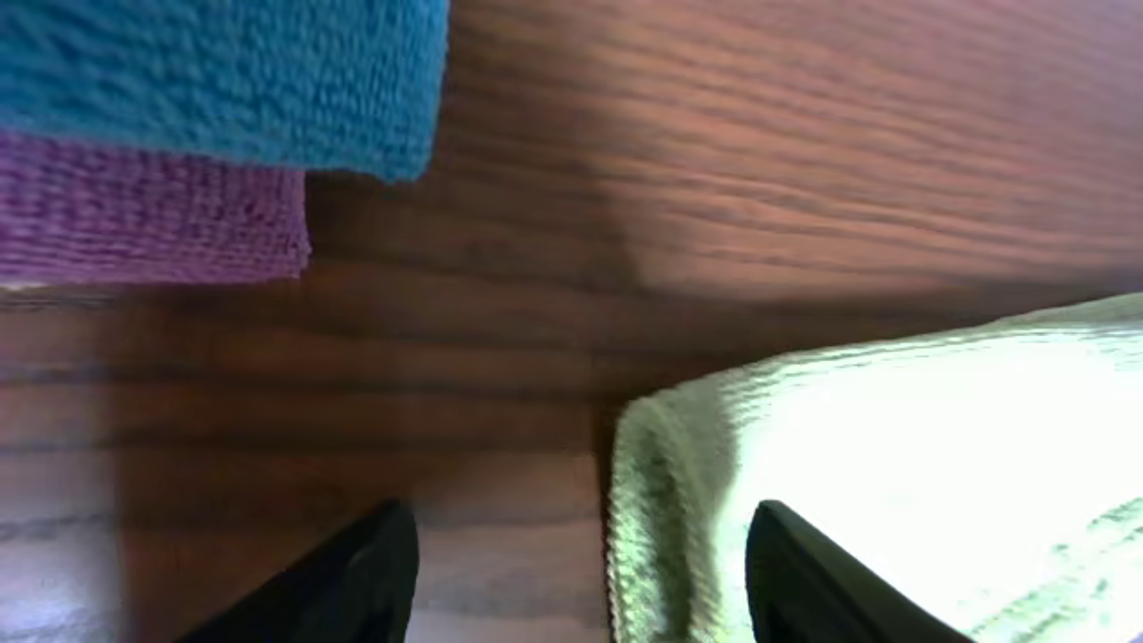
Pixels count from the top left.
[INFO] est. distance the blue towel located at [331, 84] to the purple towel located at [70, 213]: 1.1 inches
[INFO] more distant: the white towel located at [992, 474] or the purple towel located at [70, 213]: the white towel
